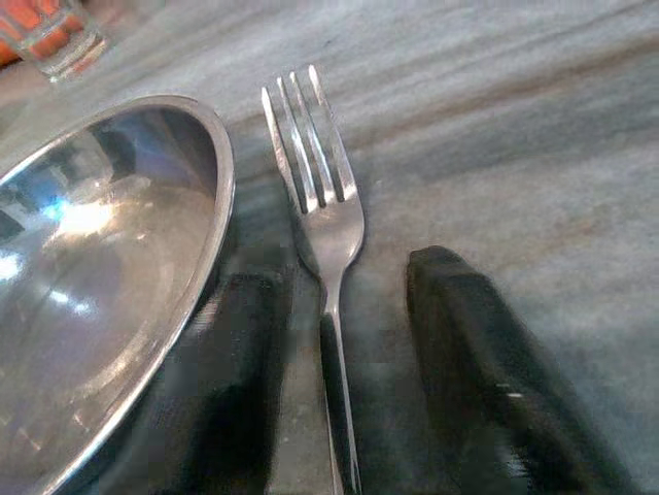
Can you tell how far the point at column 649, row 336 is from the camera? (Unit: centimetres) It's roughly 7.6cm from the lens.
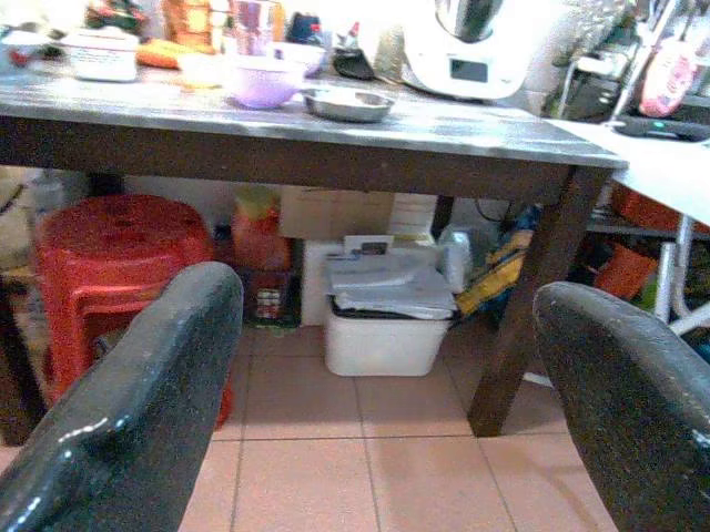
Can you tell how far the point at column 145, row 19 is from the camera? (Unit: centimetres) It's roughly 100.4cm from the lens.
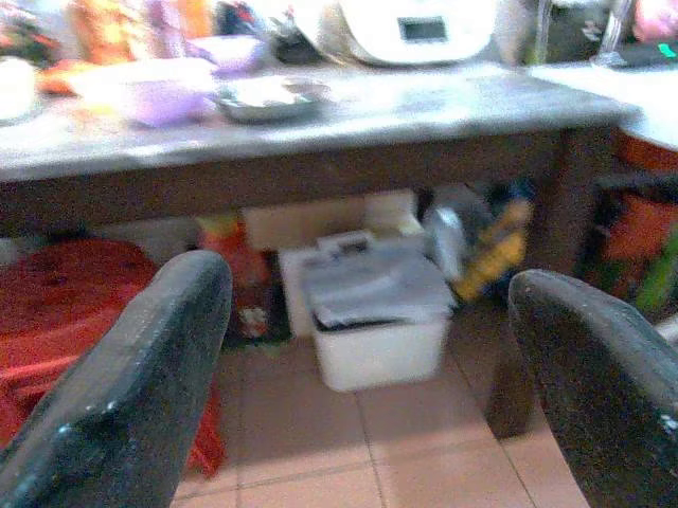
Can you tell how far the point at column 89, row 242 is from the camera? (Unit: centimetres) It's roughly 87.2cm from the lens.
